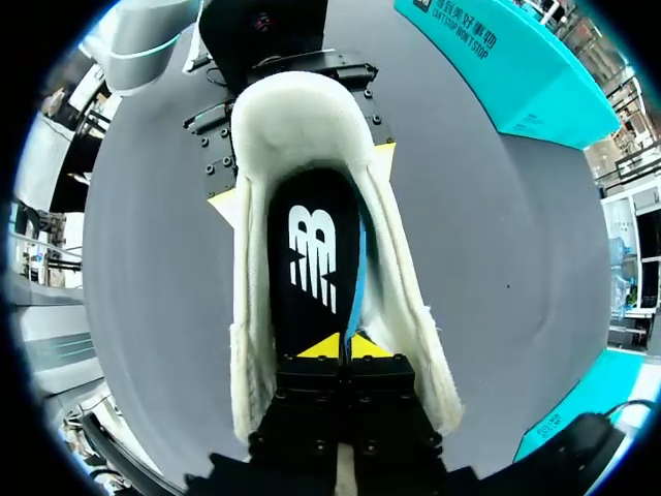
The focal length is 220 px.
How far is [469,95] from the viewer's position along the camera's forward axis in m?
0.182

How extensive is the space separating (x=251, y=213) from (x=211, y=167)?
0.056m

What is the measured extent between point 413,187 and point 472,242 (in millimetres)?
70

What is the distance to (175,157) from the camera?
165 mm

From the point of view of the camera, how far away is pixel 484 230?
0.167 metres

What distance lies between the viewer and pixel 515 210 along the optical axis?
6.72 inches

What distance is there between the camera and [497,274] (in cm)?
16.5

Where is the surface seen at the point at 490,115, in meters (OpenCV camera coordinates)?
(0.171, -0.166, 0.177)

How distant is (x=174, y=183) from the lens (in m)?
0.162

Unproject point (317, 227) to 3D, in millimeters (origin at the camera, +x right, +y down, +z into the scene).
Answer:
(-15, -13, 108)

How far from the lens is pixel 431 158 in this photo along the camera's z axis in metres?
0.171

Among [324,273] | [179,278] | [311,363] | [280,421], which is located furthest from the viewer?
[179,278]

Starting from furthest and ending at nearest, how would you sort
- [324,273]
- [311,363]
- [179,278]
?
[179,278] → [324,273] → [311,363]

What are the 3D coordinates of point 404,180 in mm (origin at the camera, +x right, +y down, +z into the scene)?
(47, -61, 168)

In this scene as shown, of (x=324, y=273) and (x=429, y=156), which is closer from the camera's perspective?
(x=324, y=273)

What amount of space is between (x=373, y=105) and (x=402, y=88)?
117 mm

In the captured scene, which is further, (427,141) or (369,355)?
(427,141)

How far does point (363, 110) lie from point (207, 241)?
15.8cm

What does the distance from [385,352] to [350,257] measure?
4.9 cm

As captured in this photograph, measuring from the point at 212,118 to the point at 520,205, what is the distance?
0.278m

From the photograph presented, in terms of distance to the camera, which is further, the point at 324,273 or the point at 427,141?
the point at 427,141

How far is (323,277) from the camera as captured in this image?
4.36 inches

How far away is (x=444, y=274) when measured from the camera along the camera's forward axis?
0.534ft
